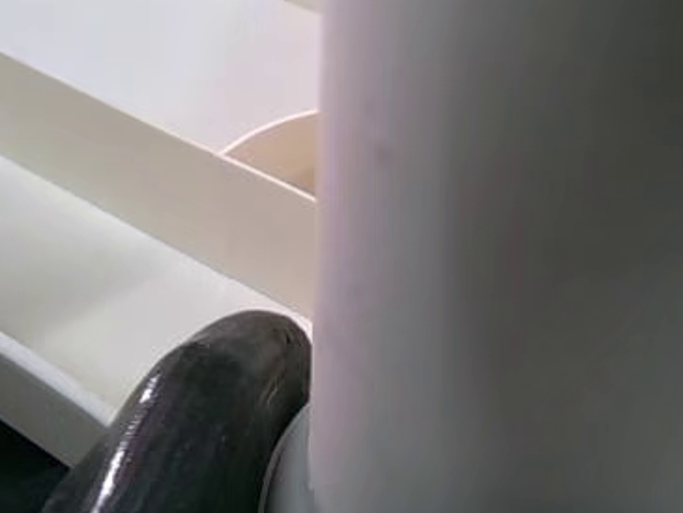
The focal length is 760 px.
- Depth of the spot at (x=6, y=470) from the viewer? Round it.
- Maybe 5 inches.
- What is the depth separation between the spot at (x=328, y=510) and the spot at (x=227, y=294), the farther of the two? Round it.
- 4 inches farther.
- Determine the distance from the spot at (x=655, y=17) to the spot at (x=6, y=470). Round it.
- Looks like 5 inches.
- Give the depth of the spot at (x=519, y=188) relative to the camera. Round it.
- It's roughly 2 inches from the lens.
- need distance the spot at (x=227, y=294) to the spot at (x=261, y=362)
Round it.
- They're about 3 inches apart.
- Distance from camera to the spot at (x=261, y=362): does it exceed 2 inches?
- yes
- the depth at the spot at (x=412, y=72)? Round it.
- It's roughly 2 inches from the lens.
